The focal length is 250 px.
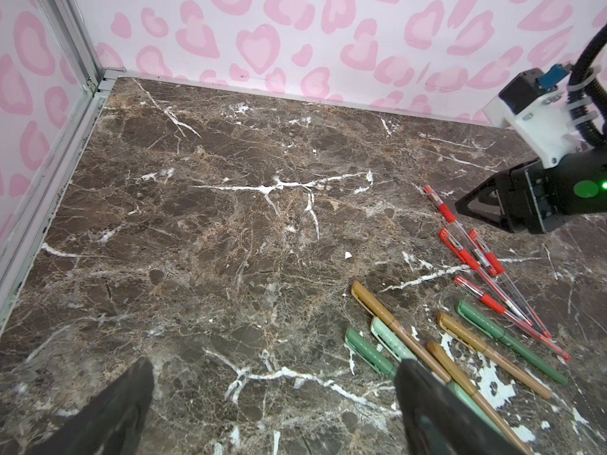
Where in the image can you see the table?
(194, 236)

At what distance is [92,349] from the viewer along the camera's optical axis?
229 mm

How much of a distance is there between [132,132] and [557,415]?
63.4 cm

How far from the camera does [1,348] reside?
0.209 metres

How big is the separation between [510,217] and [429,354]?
0.552 feet

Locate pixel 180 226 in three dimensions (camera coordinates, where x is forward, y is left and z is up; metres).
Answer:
(0.308, 0.157, 0.001)

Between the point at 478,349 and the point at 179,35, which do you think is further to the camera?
the point at 179,35

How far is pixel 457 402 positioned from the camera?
77 mm

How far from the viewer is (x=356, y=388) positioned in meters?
0.278

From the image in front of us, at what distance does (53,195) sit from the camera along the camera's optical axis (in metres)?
0.285

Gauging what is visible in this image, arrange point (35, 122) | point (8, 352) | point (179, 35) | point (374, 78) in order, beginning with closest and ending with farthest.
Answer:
point (8, 352), point (35, 122), point (179, 35), point (374, 78)

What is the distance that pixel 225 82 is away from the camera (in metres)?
0.471

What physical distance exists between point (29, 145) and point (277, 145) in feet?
1.172

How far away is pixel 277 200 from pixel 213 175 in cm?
9.8

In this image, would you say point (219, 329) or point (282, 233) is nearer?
point (219, 329)

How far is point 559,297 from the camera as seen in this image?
40.3 cm

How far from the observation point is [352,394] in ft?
0.898

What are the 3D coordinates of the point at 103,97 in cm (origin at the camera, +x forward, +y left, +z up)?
(37.9, 32.7, 19.9)
